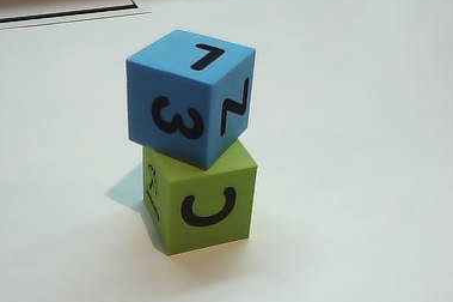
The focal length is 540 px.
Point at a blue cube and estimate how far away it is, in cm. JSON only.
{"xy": [190, 82], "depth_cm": 26.0}
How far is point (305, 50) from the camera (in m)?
0.523
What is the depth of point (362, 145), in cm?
38.8
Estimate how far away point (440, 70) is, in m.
0.488
